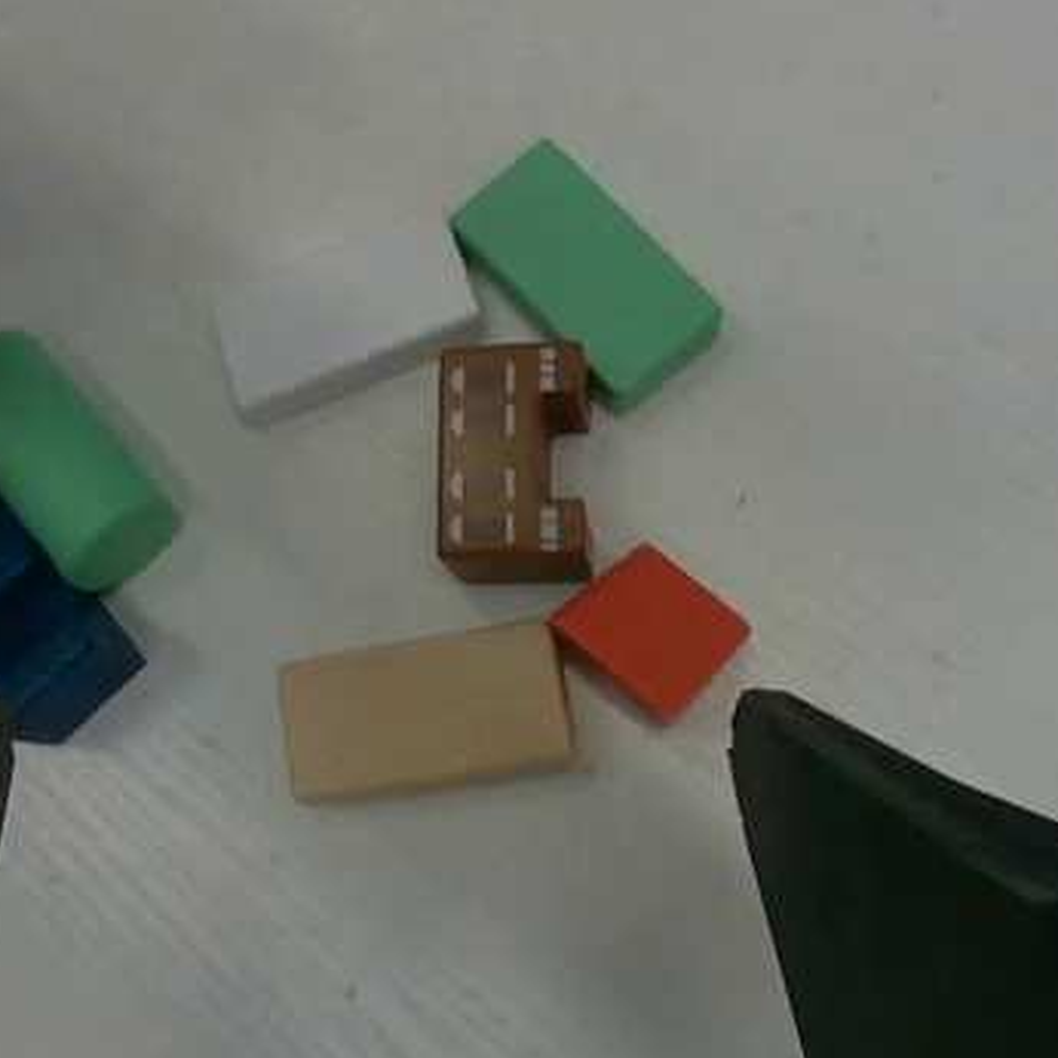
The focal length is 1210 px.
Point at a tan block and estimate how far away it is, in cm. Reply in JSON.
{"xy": [446, 709], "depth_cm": 24.6}
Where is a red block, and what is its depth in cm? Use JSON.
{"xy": [645, 621], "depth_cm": 23.6}
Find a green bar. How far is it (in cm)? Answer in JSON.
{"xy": [541, 228], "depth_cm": 26.0}
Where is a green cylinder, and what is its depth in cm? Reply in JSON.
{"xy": [16, 412], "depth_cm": 25.6}
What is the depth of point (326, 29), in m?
0.289
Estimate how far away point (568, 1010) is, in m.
0.238
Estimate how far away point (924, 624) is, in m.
0.237
